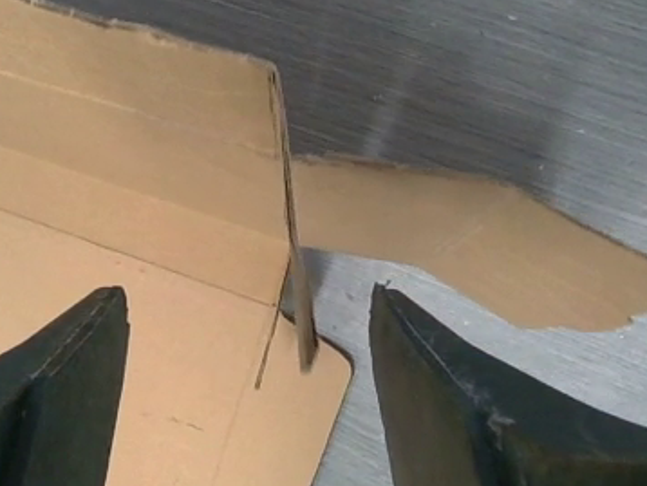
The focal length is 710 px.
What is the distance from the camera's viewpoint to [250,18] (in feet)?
1.273

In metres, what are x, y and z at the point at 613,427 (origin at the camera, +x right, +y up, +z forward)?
(0.030, -0.019, 0.079)

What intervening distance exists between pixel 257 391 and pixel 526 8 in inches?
10.25

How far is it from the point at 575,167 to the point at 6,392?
32.6cm

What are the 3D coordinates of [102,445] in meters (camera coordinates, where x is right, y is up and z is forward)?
(-0.039, -0.036, 0.123)

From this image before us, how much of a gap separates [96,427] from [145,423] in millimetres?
359

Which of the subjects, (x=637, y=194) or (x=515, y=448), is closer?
(x=515, y=448)

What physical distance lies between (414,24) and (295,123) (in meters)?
0.082

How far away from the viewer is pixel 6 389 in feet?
0.288

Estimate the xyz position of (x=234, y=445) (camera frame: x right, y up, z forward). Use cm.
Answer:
(-5.6, -12.6, 44.4)

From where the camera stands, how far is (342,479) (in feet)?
1.409

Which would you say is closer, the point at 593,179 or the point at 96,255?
the point at 593,179

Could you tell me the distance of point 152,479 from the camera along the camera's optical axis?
465 millimetres

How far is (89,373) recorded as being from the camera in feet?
0.369

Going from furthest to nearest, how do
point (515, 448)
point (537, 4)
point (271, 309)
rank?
point (271, 309) → point (537, 4) → point (515, 448)

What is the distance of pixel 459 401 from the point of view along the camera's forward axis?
8.7cm

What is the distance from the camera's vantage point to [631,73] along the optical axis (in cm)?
34.7

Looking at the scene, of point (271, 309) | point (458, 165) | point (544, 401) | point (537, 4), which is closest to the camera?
point (544, 401)

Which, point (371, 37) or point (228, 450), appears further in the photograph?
point (228, 450)

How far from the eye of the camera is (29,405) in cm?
8.4

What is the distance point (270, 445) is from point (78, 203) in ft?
0.631

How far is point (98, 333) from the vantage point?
0.388 ft

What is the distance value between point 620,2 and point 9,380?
1.103 ft
